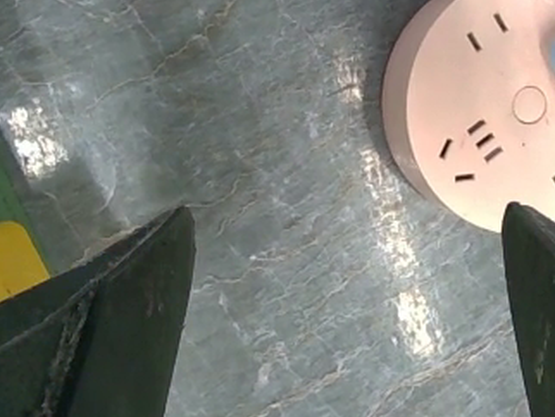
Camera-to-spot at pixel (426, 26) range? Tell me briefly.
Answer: About 23.6 centimetres.
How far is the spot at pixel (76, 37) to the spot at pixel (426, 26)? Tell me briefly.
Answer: Around 12.5 centimetres, point to point.
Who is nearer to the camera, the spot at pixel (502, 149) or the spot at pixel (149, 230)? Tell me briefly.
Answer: The spot at pixel (149, 230), by the look of it.
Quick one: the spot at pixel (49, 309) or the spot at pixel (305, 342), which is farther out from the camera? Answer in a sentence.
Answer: It would be the spot at pixel (305, 342).
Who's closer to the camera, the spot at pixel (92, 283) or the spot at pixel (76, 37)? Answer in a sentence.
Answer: The spot at pixel (92, 283) sits closer.
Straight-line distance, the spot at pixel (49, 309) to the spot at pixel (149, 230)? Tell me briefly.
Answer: About 3.7 centimetres.
